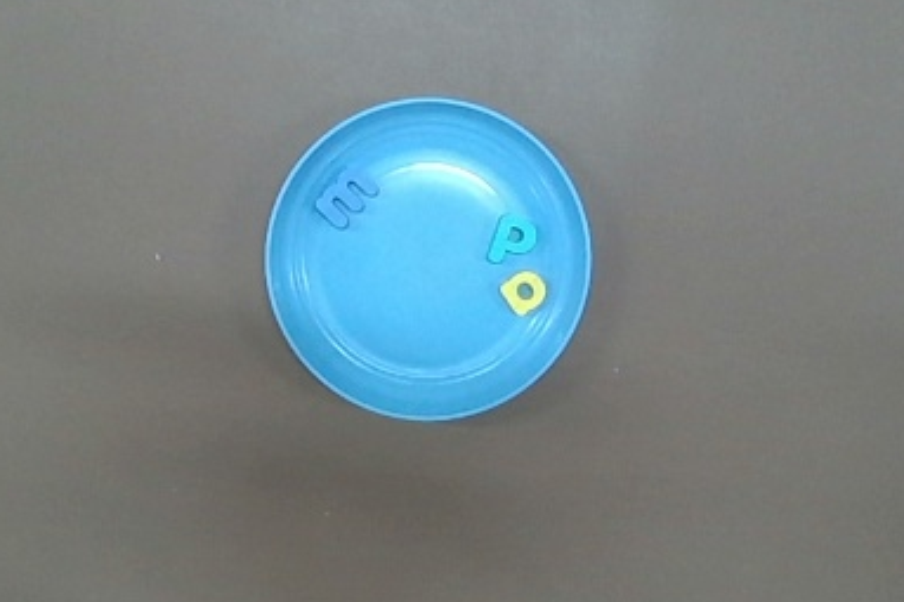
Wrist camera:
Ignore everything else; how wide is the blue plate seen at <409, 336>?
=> 7.8 in
